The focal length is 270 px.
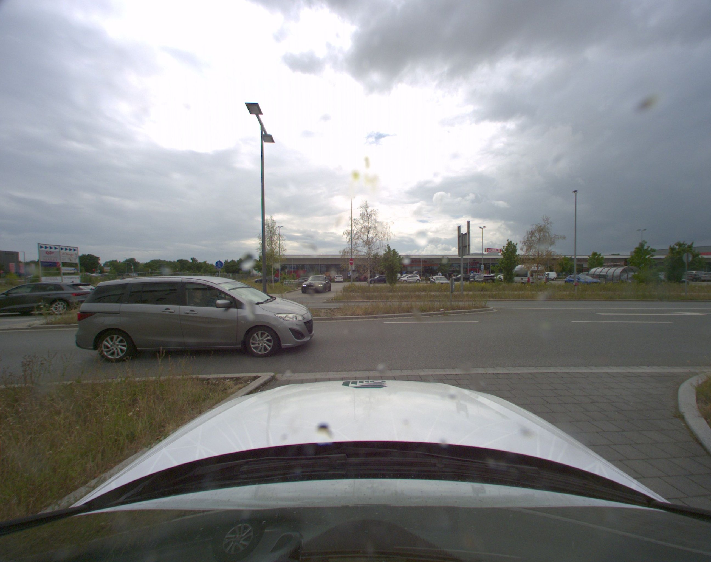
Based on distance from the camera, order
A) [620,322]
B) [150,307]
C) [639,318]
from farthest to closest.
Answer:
[639,318], [620,322], [150,307]

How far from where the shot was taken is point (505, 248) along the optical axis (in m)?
28.9

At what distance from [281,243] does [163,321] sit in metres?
20.2

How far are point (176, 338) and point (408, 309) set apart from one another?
7.19 m

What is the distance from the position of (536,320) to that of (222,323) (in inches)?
352

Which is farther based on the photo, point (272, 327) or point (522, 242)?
point (522, 242)

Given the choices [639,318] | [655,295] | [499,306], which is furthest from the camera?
[655,295]

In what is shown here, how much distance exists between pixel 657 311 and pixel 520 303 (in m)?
4.75

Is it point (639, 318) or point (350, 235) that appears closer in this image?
point (639, 318)

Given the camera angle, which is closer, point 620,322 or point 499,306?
point 620,322

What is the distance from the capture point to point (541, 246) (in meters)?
22.8

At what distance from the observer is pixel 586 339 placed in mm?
6234

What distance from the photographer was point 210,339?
5.24 meters

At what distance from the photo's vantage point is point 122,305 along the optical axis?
5.09m

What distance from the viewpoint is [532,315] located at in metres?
9.60

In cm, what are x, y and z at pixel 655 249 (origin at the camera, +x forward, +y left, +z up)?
(3934, -4358, 443)

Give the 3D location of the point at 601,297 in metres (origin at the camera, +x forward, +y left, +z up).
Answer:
(15.62, -14.16, -1.06)

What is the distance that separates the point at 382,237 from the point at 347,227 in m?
3.49

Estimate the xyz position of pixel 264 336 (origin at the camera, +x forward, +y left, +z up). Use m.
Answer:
(5.26, 1.91, -1.10)

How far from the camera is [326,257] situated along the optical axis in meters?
64.0

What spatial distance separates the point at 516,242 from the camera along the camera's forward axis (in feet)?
91.5

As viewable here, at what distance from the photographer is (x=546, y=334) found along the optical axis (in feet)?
22.2

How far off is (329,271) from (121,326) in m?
63.7
